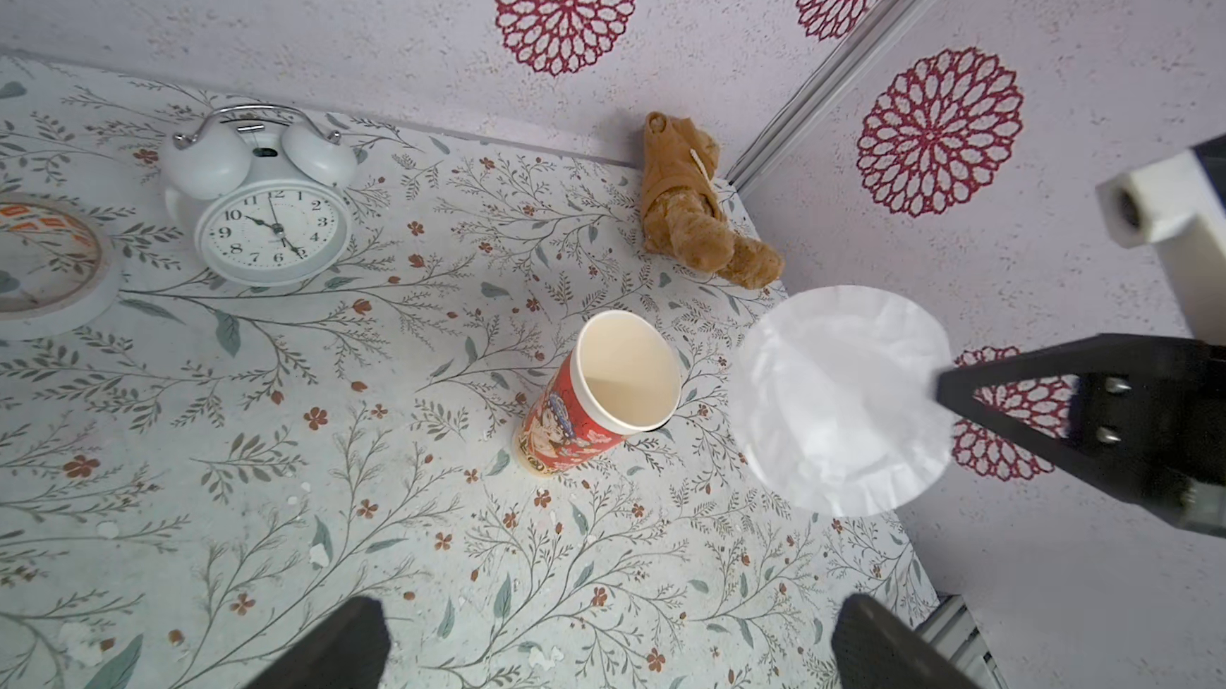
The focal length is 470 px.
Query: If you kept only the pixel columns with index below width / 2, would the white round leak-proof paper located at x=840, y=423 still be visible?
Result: No.
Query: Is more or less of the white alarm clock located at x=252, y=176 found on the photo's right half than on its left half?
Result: Less.
